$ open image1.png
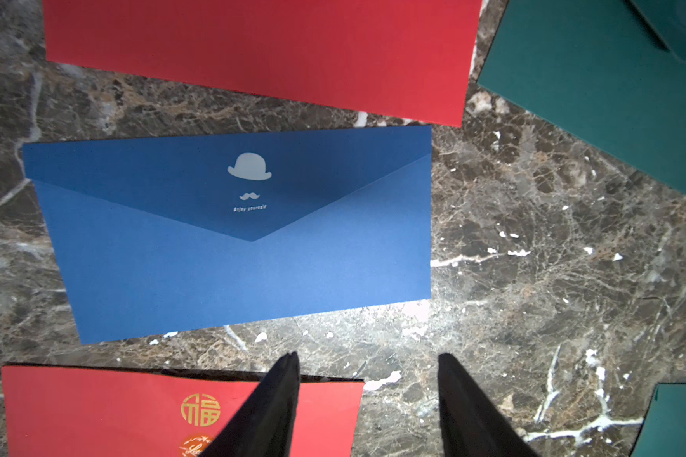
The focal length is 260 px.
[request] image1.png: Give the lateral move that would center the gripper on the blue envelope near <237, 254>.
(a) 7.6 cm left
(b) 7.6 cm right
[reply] (a) 7.6 cm left
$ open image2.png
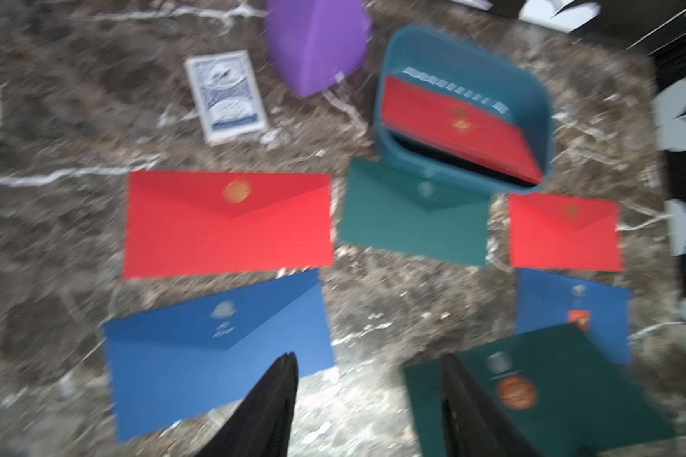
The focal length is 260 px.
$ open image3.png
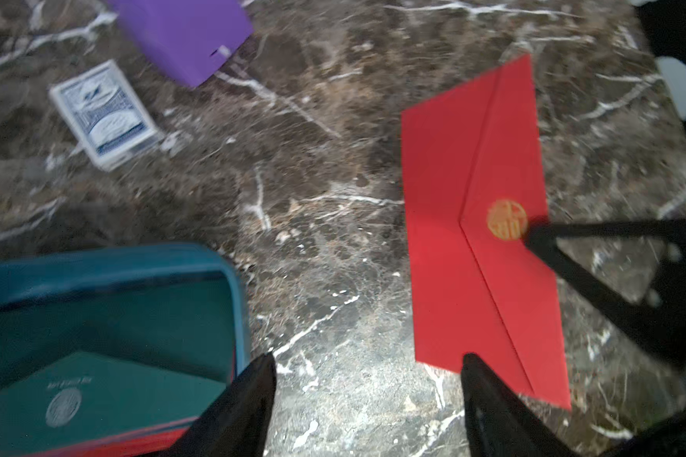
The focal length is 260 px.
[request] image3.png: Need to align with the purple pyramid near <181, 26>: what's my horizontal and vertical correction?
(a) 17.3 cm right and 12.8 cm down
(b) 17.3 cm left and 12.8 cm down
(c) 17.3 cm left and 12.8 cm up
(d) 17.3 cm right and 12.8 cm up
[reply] (c) 17.3 cm left and 12.8 cm up
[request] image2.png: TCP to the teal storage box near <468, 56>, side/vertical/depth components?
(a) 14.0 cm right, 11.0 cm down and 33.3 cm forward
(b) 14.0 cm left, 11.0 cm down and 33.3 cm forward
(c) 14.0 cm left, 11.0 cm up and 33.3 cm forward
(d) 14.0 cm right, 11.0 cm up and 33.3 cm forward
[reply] (d) 14.0 cm right, 11.0 cm up and 33.3 cm forward
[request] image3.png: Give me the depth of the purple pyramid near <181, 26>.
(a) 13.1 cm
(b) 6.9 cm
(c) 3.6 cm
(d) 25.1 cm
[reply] (d) 25.1 cm
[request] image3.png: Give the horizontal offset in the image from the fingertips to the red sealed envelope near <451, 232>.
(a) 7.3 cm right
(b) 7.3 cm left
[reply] (a) 7.3 cm right
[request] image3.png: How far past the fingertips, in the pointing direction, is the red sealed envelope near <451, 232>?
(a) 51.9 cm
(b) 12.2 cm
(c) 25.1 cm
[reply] (b) 12.2 cm
